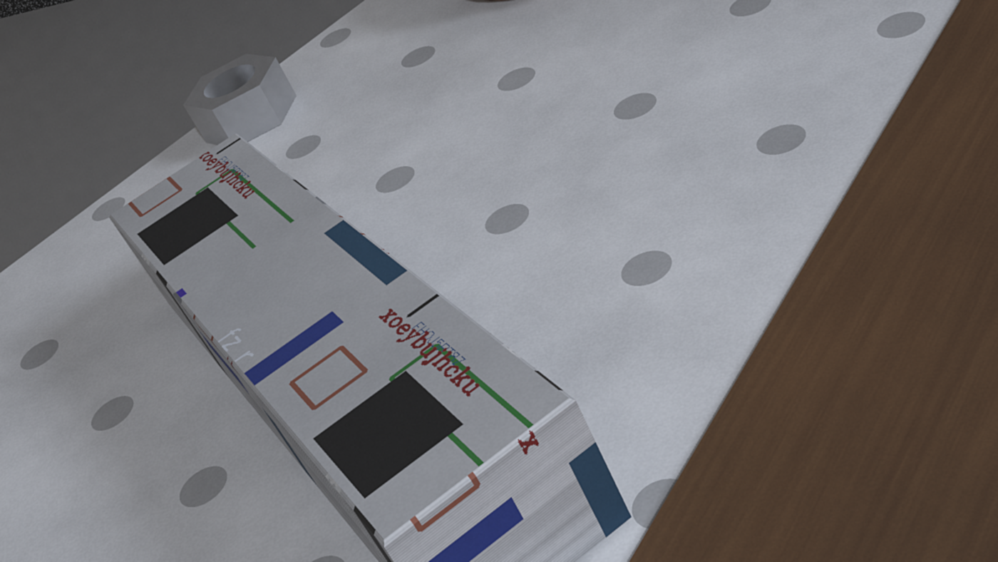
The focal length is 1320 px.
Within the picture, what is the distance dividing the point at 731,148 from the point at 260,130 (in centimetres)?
18.6

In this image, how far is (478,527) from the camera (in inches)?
9.67

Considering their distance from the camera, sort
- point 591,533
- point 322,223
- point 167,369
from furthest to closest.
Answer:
point 167,369
point 322,223
point 591,533

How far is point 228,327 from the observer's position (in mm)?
309

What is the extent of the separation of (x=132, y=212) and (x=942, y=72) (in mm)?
224

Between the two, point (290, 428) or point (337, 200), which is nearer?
point (290, 428)

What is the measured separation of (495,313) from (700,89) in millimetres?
98

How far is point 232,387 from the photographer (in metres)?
0.355

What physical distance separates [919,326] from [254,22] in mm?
2787

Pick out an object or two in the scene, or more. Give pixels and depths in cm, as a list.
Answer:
- nut (240, 99): 45.8 cm

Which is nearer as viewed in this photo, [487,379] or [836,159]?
[487,379]

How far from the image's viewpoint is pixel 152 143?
2631 millimetres

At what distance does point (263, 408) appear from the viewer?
29.9 centimetres

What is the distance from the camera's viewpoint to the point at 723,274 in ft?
1.031

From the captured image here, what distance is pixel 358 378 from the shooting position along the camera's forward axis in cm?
27.5

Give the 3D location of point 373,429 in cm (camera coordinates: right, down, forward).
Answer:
(-2.5, 2.9, 26.1)

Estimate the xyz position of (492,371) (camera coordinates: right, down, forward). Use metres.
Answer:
(-0.001, 0.018, 0.261)

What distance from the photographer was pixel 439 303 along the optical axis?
285 mm
